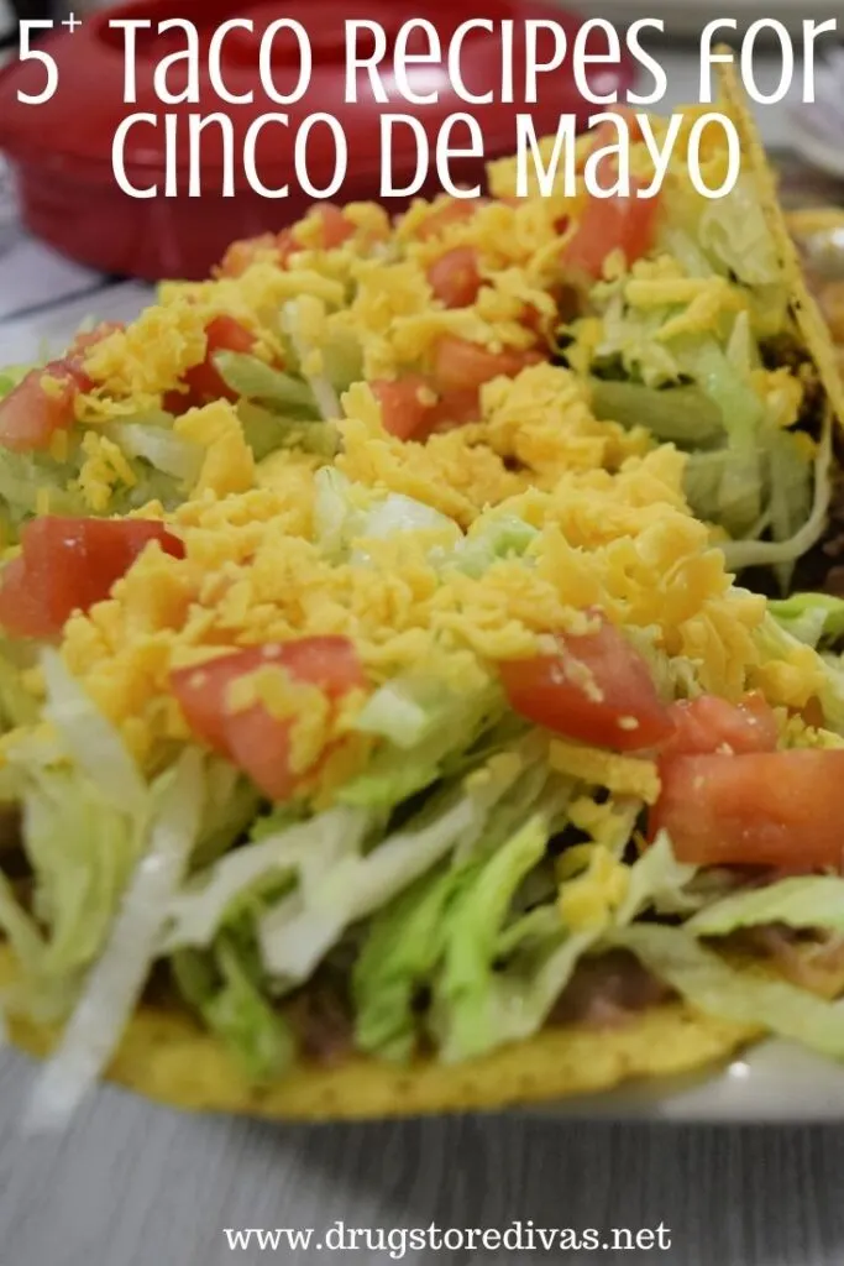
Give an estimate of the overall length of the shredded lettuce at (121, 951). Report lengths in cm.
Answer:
4.4 cm
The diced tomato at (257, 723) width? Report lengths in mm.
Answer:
20 mm
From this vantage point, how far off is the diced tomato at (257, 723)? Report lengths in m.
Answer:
0.206 m
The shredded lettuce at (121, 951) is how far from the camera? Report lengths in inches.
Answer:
8.0 in
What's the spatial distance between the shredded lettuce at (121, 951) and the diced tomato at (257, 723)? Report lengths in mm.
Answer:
28 mm
